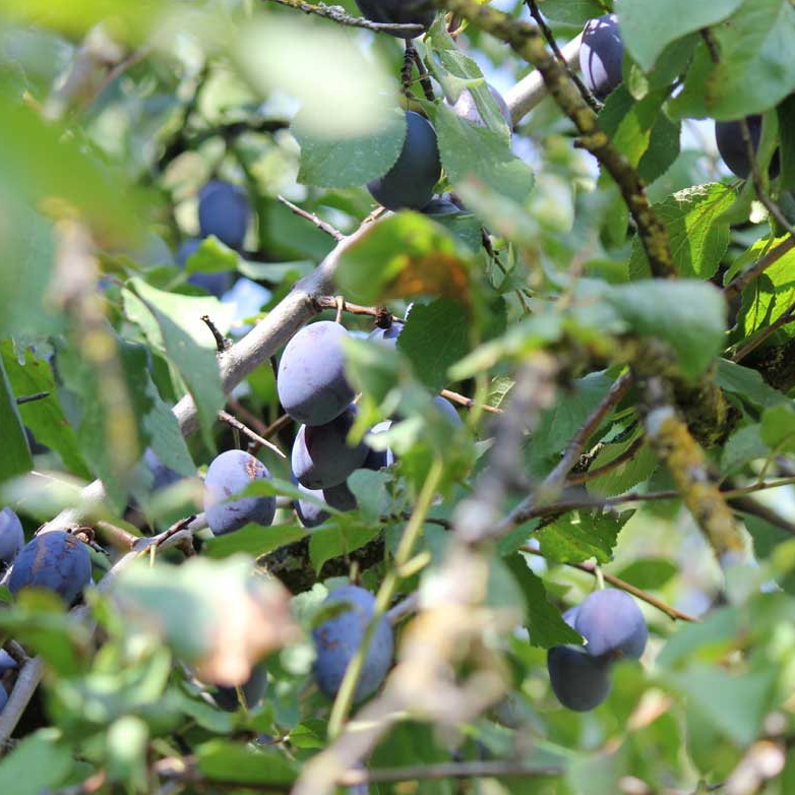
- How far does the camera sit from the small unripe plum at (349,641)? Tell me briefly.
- Maybe 23.4 inches.
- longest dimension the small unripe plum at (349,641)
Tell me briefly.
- 1.4 inches or so.
